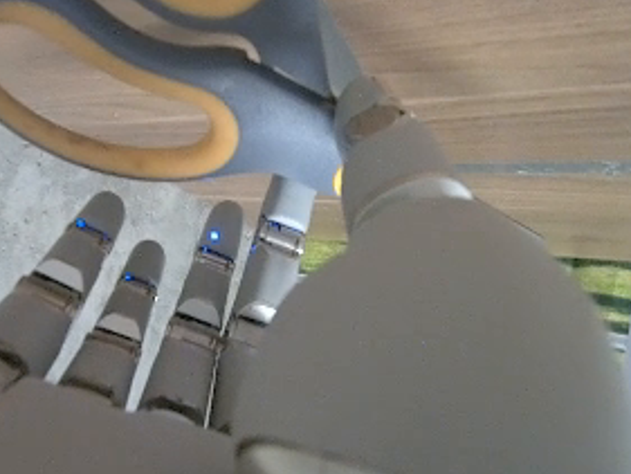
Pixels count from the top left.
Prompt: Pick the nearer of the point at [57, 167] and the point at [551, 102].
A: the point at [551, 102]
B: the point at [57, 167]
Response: A

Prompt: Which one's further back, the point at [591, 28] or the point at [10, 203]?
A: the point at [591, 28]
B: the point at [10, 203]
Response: B

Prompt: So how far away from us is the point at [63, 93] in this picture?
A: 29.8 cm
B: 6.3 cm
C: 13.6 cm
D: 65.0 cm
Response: A

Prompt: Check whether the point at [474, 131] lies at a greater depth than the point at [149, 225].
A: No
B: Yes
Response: A

